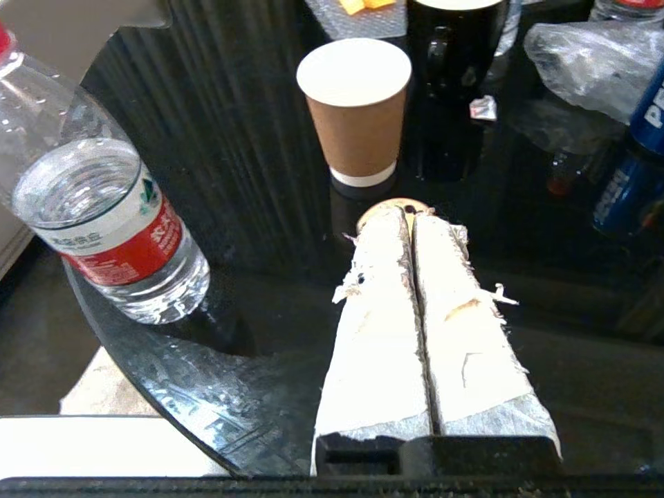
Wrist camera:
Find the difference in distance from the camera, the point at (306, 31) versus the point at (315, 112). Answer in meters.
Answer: 0.209 m
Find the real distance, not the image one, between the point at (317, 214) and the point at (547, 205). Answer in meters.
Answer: 0.184 m
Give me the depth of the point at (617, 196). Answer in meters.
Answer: 0.334 m
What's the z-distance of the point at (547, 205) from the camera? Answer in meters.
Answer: 0.338 m
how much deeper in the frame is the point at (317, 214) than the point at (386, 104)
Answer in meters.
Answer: 0.062 m
